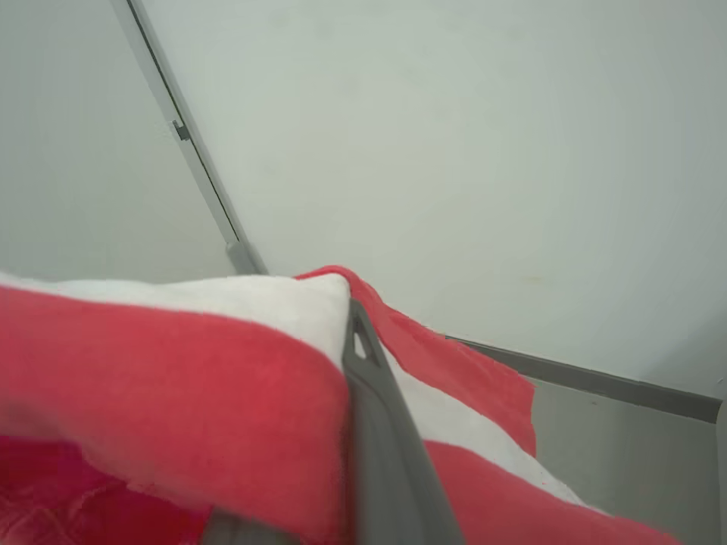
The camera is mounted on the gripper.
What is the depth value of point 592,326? Approx. 21.2 inches.
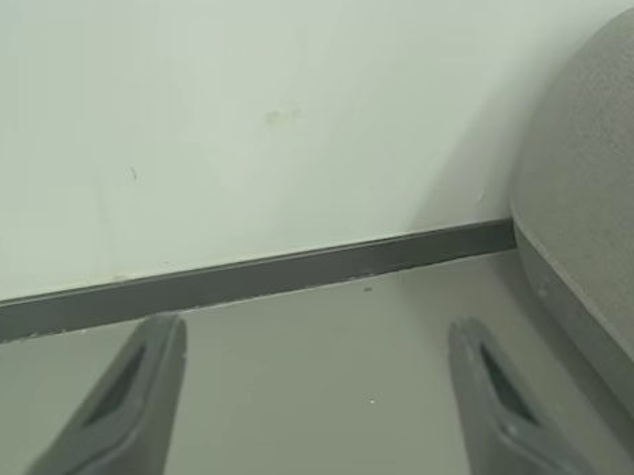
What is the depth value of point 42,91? Approx. 19.5 inches.
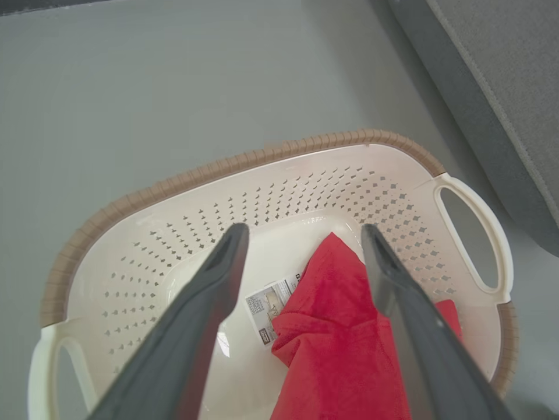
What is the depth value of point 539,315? Approx. 15.3 inches.
